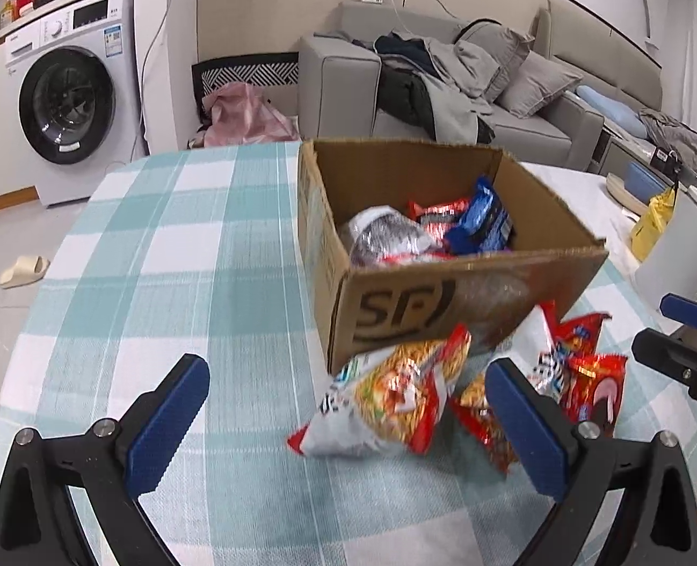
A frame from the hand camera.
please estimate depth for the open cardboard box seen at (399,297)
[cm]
I'd estimate 18.6 centimetres.
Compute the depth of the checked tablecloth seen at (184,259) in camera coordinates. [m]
About 0.324 metres from the camera.
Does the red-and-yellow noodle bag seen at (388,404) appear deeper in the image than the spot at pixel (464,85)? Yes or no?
no
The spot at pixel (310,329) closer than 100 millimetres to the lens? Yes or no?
no
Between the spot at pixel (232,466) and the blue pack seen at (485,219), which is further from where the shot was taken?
My answer is the blue pack seen at (485,219).
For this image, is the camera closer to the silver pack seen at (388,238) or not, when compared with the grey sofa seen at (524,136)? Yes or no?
yes
